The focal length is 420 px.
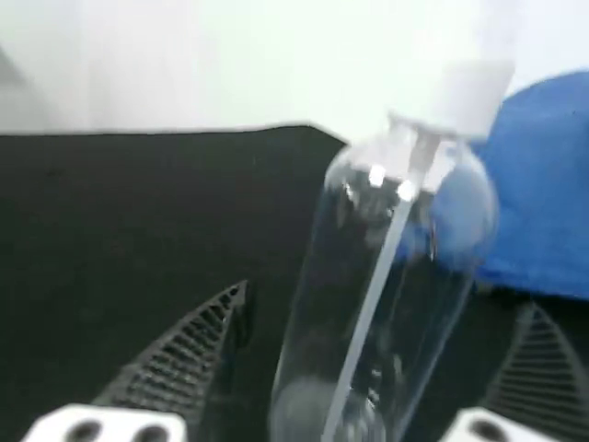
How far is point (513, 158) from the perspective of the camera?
0.20m

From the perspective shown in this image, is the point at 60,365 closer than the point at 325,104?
Yes

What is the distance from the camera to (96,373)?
135 millimetres

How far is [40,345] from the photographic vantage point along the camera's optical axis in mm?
141

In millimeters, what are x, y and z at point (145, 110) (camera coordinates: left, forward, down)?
(264, 771, -192)

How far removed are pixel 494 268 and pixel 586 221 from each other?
0.142 ft

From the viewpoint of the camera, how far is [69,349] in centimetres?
14.1

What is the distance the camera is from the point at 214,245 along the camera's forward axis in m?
0.20

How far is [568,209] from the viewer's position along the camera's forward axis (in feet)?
0.61

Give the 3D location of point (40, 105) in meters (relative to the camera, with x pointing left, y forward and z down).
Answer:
(0.400, 0.675, -0.177)

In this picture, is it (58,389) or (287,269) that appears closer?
(58,389)

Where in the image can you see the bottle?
(386, 294)

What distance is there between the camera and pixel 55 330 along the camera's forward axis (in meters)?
0.15

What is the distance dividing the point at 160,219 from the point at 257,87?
16.36 inches

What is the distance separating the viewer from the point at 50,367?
0.441 feet

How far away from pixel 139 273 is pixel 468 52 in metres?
0.33

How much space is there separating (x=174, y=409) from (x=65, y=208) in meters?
0.17

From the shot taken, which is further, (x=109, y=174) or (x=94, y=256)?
(x=109, y=174)
